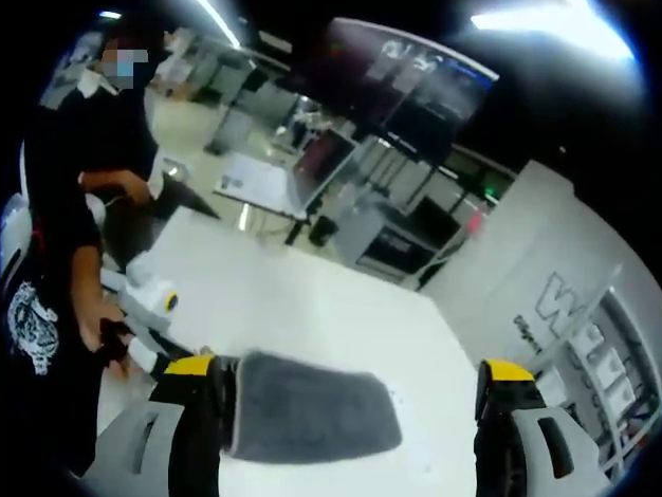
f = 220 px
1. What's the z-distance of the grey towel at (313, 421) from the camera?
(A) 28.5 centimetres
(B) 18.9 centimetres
A
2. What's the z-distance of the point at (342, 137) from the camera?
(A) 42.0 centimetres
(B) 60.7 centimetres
B
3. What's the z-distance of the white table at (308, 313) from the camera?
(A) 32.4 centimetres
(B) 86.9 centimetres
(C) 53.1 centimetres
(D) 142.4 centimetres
C
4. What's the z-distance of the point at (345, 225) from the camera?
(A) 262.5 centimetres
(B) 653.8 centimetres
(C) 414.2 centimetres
A
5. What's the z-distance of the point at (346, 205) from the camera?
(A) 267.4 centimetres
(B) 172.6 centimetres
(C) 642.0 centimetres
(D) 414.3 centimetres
A
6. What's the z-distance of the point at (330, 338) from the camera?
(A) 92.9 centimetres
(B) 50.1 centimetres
B
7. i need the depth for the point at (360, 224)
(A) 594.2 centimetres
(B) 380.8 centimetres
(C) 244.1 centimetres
C
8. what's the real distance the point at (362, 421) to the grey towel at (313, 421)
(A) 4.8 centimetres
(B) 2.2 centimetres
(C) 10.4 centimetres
C
